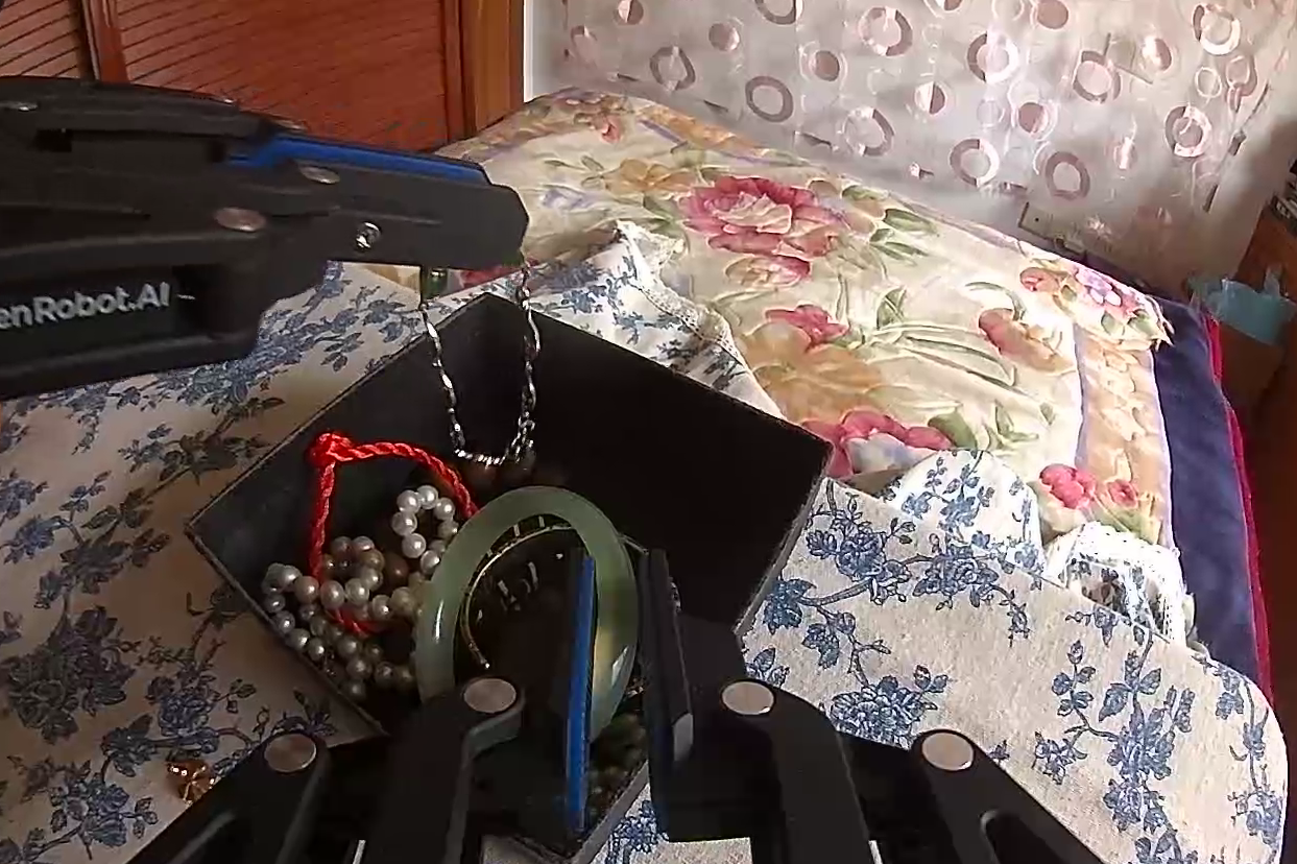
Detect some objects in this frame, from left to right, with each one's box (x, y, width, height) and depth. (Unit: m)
1. red cord bracelet: [307, 433, 169, 201]; 0.173 m
2. floral bedspread: [449, 91, 721, 451]; 0.802 m

